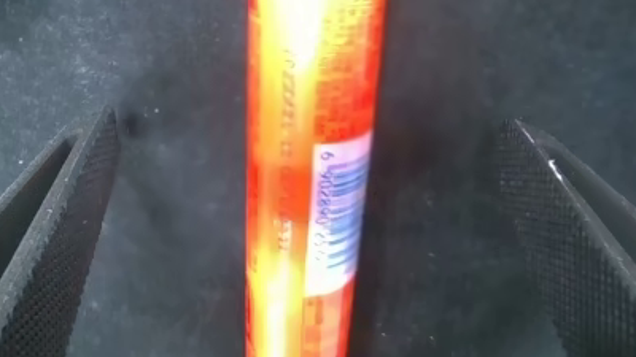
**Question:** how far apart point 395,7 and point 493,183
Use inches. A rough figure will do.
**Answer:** roughly 2 in

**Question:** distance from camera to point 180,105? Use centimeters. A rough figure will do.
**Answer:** roughly 13 cm

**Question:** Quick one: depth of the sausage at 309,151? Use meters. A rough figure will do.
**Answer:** roughly 0.11 m

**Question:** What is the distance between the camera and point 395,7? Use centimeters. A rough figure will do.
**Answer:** roughly 12 cm

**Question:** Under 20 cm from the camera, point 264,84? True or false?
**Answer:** true

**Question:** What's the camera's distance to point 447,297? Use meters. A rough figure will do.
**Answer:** roughly 0.16 m

